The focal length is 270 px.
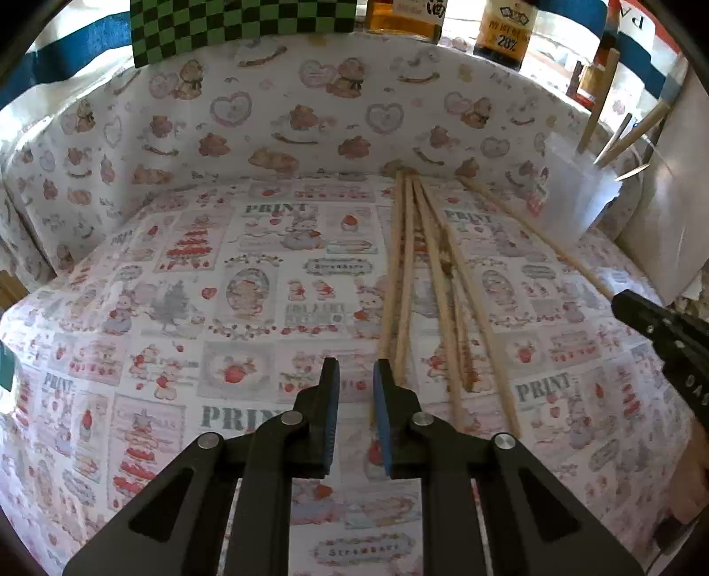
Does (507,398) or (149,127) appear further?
(149,127)

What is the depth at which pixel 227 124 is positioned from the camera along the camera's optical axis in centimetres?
18.1

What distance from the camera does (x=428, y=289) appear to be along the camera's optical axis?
0.572ft

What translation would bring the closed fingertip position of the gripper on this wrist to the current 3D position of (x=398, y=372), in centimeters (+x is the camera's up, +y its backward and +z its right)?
(-0.5, -0.7, 2.4)

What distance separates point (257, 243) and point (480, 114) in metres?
0.242

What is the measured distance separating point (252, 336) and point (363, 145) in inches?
7.63

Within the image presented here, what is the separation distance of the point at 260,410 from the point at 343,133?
22.4cm

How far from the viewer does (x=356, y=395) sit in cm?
13.0

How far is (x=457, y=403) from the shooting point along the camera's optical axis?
0.129 meters

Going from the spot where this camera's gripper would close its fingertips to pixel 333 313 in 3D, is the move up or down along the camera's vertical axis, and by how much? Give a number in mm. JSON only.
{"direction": "up", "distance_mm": 25}

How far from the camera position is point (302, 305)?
0.521ft

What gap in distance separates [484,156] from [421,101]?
0.331 ft

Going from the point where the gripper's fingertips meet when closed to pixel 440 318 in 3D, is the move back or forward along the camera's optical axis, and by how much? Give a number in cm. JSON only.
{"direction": "forward", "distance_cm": 3.0}

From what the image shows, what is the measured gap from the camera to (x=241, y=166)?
22.3 centimetres

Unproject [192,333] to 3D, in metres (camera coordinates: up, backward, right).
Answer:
(-0.022, -0.139, -0.094)

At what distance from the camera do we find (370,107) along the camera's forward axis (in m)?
0.194

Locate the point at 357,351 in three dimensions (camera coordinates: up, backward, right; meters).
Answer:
(-0.030, -0.144, 0.002)

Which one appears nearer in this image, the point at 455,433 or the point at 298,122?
the point at 455,433

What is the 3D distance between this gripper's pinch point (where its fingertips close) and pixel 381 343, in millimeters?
25

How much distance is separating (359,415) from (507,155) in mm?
304

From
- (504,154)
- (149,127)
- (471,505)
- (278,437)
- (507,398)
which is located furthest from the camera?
(504,154)

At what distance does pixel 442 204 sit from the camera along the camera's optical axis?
23.9 centimetres

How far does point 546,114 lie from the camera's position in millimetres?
195

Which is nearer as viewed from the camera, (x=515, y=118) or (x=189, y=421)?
(x=189, y=421)

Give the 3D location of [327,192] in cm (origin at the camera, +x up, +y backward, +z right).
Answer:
(9.3, -23.1, -2.3)

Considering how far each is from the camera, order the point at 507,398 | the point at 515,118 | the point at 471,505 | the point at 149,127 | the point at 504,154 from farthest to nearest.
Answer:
the point at 504,154 > the point at 515,118 > the point at 149,127 > the point at 507,398 > the point at 471,505

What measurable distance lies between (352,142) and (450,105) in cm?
10.2
